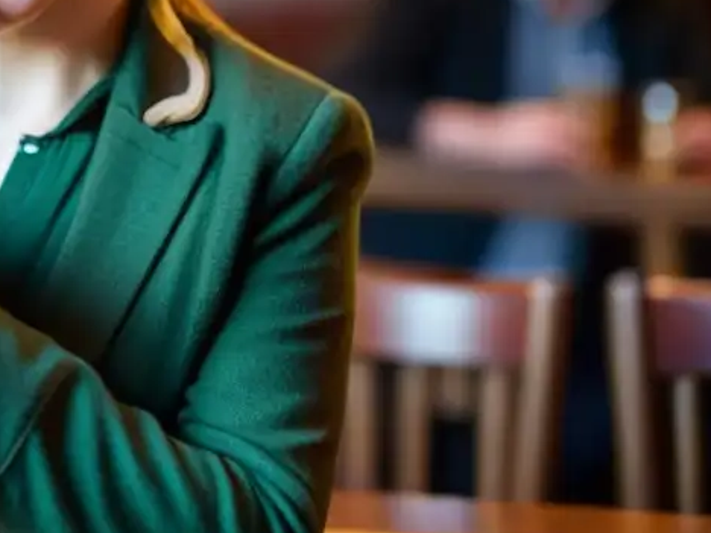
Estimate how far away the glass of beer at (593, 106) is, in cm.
374.6
